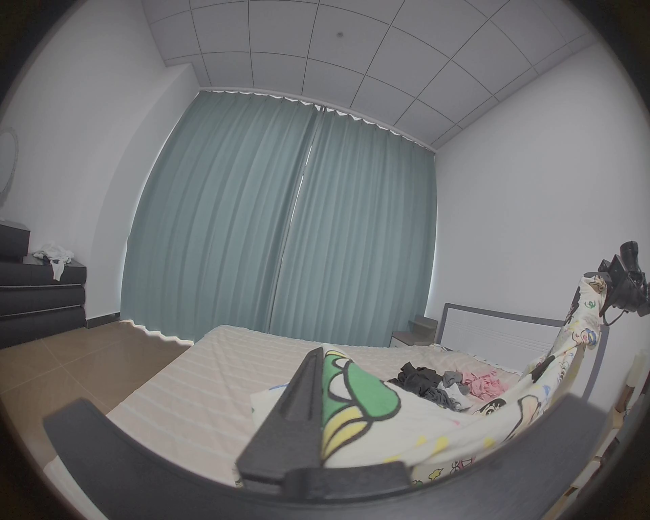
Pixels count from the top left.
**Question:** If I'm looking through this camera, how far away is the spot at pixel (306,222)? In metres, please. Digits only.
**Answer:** 1.587

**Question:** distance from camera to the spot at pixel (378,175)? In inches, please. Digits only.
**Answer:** 70.9

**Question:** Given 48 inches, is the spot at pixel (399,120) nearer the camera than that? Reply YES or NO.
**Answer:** NO.

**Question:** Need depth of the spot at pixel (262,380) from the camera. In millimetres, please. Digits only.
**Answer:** 647

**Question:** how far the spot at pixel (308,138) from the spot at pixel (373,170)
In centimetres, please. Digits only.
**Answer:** 79.9

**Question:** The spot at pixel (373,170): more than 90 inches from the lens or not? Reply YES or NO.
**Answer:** NO.

